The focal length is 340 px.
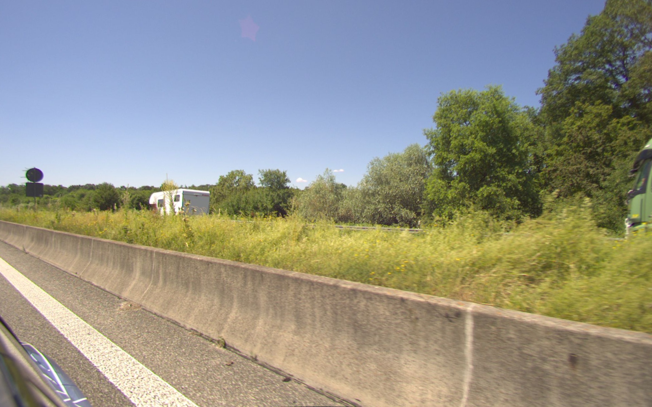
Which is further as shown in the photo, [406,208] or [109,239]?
[406,208]

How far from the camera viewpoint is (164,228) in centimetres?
769

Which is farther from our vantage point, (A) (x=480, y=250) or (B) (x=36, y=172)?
(B) (x=36, y=172)

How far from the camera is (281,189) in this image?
5629 cm

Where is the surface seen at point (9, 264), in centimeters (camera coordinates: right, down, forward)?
(-818, 160, 890)

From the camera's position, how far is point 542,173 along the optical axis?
110ft

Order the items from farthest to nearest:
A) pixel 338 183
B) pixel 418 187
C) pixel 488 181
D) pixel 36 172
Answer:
pixel 338 183 → pixel 418 187 → pixel 488 181 → pixel 36 172

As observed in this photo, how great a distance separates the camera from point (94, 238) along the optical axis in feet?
23.4

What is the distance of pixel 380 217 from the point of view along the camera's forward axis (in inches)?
1344

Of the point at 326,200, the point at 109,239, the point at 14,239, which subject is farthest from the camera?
the point at 326,200

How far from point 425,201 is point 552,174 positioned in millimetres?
12648

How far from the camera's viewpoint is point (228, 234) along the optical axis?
6.39 meters

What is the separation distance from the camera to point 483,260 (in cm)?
300

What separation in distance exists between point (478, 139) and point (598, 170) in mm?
9183

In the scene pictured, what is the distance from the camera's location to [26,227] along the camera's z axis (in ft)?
39.6

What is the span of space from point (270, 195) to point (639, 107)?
45.5m

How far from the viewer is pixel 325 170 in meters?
39.7

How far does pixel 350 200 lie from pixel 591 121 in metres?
22.7

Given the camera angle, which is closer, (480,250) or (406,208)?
(480,250)

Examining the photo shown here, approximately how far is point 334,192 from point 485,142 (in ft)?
60.1

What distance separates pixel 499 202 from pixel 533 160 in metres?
5.34

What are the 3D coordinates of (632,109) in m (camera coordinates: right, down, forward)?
(30.60, -8.85, 33.29)

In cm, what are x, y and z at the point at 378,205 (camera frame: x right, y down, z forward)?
(591, 33, 3462)
